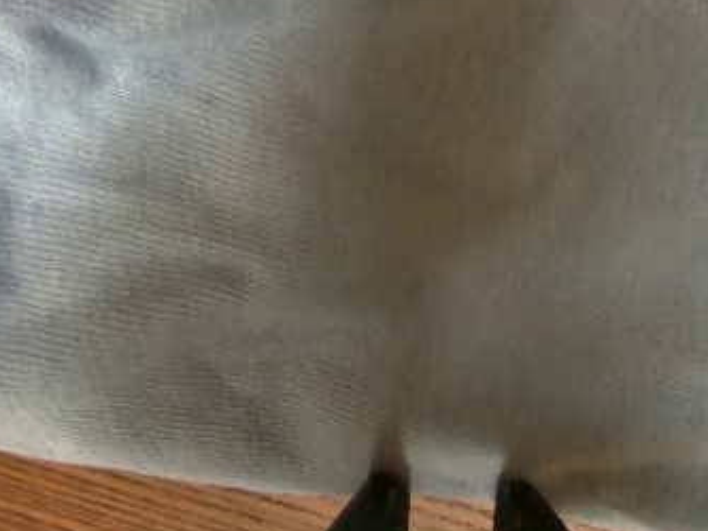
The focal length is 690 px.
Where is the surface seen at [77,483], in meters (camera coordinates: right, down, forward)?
(-0.045, 0.036, 0.123)

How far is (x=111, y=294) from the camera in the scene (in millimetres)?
101

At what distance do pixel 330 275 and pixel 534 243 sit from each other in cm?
2.7

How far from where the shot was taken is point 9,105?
9.8 cm

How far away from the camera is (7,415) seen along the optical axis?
110 millimetres

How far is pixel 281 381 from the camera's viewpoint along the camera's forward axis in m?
0.100

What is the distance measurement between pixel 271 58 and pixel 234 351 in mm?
40

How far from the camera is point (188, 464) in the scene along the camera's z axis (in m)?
0.108

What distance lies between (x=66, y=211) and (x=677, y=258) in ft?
0.264

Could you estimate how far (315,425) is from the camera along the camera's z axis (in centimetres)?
10.0

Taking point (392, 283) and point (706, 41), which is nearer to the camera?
point (706, 41)

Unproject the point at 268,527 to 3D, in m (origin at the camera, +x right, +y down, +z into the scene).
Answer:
(-0.013, 0.043, 0.116)

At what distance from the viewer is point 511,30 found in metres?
0.076

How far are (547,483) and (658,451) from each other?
1.6 cm

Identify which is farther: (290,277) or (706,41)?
(290,277)

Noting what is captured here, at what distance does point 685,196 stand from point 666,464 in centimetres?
3.7

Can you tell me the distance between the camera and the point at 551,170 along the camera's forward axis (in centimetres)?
8.0

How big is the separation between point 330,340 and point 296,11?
4.3 cm

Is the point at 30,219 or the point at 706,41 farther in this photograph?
the point at 30,219

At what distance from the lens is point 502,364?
0.296 ft

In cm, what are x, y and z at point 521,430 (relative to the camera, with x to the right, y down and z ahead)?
(2.3, 2.3, 9.3)
